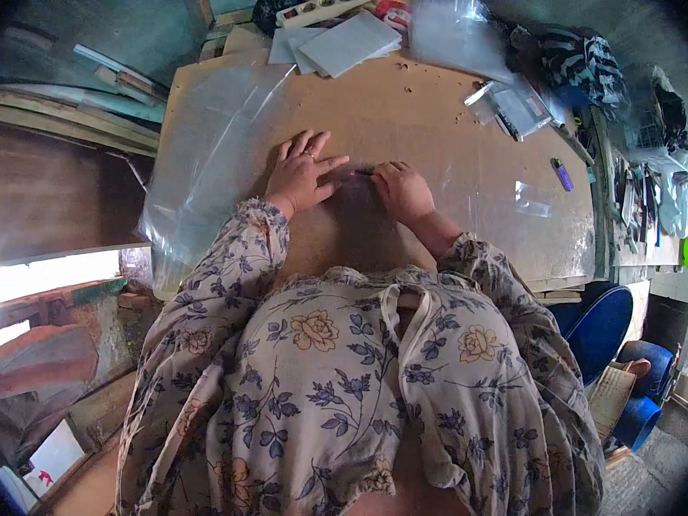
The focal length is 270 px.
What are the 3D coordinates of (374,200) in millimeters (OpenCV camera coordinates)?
(51, -95, 432)

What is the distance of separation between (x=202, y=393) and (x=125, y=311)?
1.76 meters

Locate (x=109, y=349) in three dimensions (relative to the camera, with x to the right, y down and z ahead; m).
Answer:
(-1.473, 0.582, 1.095)

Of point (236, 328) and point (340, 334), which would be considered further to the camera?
point (236, 328)

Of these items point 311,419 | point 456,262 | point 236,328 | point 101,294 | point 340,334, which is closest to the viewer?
point 311,419

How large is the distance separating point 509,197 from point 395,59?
1.186 feet

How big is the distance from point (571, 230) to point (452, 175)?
13.52 inches

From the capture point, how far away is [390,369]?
168 millimetres

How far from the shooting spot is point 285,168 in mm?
397

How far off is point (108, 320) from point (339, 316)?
1768mm

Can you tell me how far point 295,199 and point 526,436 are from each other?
397mm

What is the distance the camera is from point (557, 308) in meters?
0.57

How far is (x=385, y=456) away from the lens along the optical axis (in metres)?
0.13

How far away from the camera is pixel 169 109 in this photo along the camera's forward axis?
40.8 cm

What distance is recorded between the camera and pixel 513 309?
0.871 ft

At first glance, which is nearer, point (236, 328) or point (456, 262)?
point (236, 328)

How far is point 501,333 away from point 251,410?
199mm

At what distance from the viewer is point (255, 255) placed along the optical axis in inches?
12.38

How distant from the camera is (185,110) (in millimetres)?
406

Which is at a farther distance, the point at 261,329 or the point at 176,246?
the point at 176,246

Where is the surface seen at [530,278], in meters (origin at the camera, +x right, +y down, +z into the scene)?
(0.388, 0.042, 0.450)

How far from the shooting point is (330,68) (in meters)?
0.41

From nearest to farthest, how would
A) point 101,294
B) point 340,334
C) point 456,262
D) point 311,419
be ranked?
point 311,419 → point 340,334 → point 456,262 → point 101,294
